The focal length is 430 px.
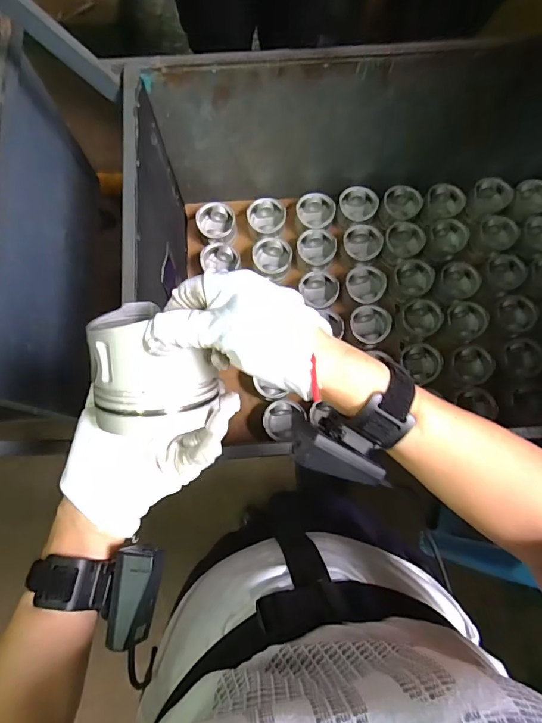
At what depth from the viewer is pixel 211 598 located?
0.37 m

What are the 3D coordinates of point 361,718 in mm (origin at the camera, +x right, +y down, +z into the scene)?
(41, 163, 194)

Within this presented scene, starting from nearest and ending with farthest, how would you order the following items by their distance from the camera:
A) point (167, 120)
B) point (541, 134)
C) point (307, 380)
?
point (307, 380)
point (167, 120)
point (541, 134)

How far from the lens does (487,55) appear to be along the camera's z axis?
2.671ft

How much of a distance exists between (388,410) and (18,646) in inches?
12.04

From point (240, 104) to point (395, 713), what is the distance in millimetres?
1000

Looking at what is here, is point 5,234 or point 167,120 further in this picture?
point 167,120

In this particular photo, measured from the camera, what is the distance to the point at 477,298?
1097mm

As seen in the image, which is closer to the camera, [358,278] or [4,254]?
[4,254]

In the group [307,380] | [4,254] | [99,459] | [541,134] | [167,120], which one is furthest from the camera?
[541,134]

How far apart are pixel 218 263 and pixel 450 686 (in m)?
1.06

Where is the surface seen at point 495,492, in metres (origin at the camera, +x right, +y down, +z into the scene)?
(0.151, 0.089, 0.287)

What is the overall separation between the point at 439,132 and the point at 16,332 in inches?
39.50

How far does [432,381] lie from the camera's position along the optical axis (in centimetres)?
104.1

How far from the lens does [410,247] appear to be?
44.64 inches

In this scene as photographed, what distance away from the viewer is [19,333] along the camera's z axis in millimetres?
801

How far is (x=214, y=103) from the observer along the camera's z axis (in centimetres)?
88.3

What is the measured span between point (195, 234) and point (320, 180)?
37.7 cm

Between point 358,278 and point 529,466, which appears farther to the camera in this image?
point 358,278

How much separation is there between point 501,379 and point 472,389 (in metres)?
0.07

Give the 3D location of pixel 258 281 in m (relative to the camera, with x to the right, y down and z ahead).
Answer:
(-0.009, -0.056, 0.299)

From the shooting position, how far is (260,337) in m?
0.28

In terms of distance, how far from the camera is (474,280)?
3.617 ft
